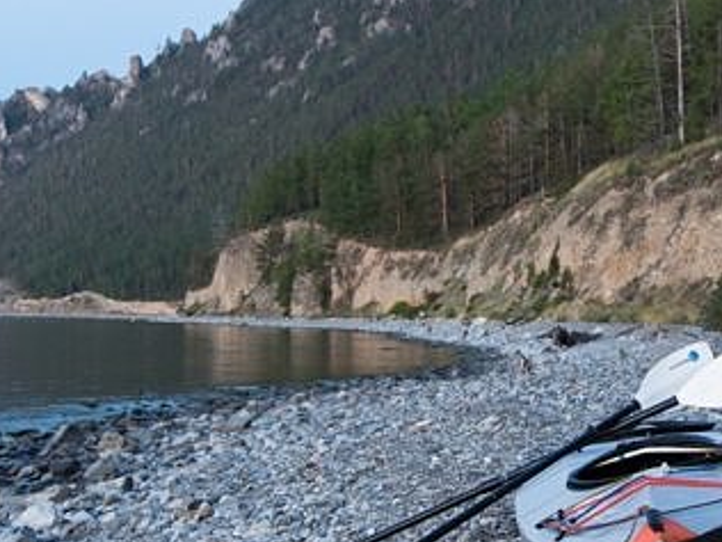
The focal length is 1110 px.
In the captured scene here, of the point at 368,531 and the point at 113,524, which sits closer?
the point at 368,531

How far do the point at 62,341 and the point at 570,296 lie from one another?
35998 mm

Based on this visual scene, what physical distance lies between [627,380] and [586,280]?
32.4 meters

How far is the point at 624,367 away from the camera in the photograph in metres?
25.2

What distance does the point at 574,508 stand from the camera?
23.5ft

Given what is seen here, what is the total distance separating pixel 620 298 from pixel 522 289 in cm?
1275

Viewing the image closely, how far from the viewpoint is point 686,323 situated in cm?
3857

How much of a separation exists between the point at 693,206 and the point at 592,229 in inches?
349

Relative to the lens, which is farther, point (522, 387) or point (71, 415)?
point (71, 415)

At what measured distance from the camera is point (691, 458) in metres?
7.54

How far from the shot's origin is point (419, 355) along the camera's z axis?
4729 centimetres

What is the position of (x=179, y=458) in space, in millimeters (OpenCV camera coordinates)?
(-3367, 3525, 21444)

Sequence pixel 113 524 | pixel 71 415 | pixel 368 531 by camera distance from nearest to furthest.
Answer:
pixel 368 531
pixel 113 524
pixel 71 415

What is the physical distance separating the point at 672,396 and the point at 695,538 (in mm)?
3406

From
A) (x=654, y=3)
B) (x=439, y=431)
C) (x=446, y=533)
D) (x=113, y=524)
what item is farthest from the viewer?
(x=654, y=3)

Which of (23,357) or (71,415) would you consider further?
(23,357)

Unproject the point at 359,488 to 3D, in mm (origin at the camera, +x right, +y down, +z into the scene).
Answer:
(10, 2714, 14026)

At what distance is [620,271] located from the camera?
51186 mm

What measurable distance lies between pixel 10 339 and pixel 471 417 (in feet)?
214

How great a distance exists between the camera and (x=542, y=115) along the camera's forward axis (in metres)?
75.4

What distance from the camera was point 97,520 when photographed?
1555cm

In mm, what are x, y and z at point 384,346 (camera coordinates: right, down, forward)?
(1272, 3727, 55265)

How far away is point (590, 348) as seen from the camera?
3349cm
